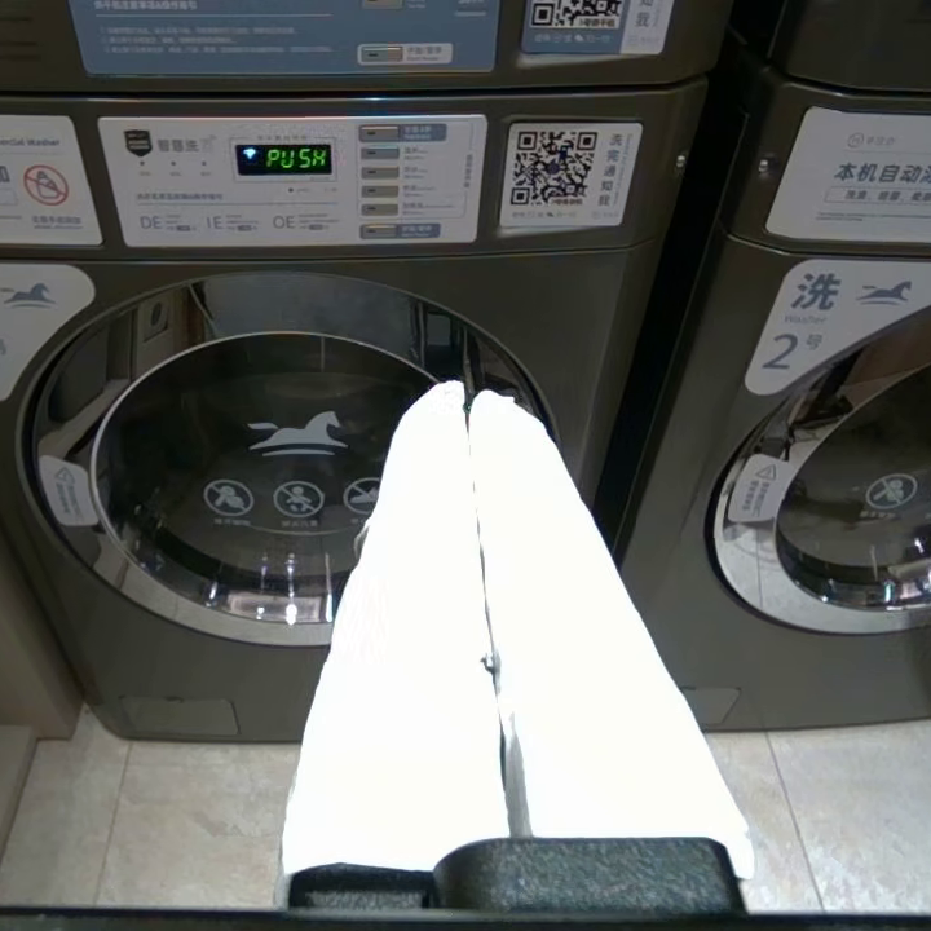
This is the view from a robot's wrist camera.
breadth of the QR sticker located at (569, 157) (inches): 3.9
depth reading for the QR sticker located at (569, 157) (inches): 25.7
